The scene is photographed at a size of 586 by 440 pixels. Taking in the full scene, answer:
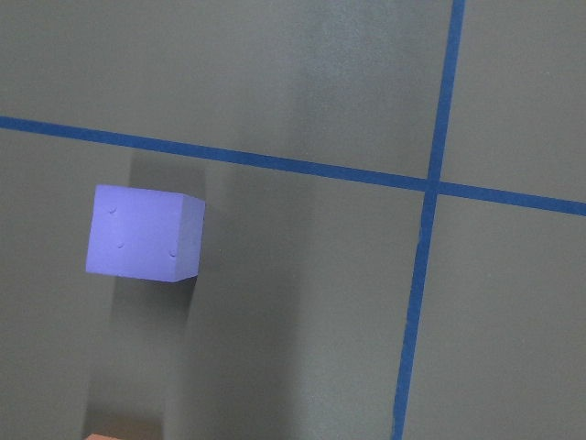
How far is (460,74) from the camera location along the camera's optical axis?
0.340 meters

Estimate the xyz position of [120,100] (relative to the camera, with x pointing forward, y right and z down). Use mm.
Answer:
(352, -144, -98)

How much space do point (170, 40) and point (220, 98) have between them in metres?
0.065

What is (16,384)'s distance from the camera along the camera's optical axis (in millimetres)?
345

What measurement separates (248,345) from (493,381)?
0.193m

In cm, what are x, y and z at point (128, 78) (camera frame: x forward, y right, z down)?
(35.3, -13.7, -11.7)

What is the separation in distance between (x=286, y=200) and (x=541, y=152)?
0.677 feet

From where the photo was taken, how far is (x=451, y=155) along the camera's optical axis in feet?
1.107

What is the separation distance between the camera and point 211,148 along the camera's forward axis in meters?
0.347

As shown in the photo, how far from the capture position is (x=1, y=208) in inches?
13.88

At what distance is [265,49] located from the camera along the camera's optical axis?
34.8 cm

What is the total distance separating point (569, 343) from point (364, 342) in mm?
158

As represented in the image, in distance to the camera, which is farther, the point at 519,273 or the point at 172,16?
the point at 172,16

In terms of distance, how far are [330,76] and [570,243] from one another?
231 millimetres

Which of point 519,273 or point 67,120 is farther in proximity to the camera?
point 67,120

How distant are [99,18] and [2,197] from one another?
0.171 m

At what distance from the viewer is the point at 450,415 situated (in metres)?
0.329

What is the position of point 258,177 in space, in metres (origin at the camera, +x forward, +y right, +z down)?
(0.344, -0.028, -0.033)

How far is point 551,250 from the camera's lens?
1.085 feet

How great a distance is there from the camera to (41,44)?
1.172 feet
